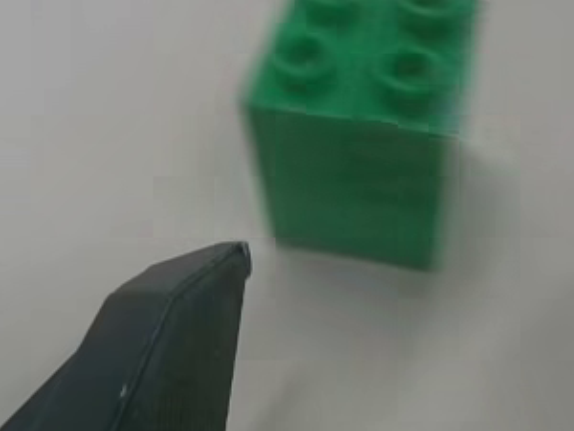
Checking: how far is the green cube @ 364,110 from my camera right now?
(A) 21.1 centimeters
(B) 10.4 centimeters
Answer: B
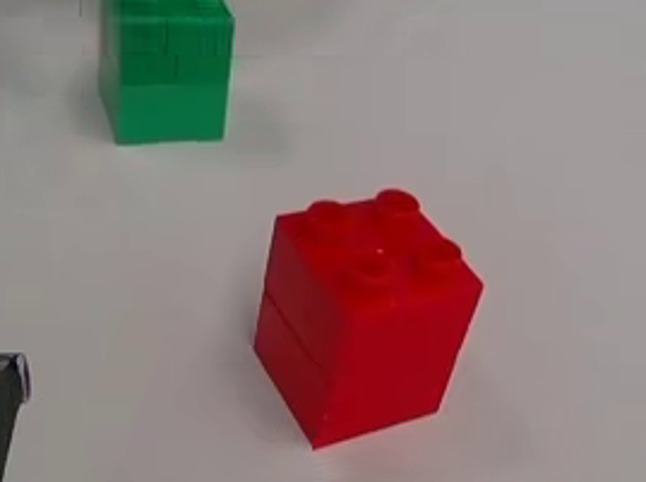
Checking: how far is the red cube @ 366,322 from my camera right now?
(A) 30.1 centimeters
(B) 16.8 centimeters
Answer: B
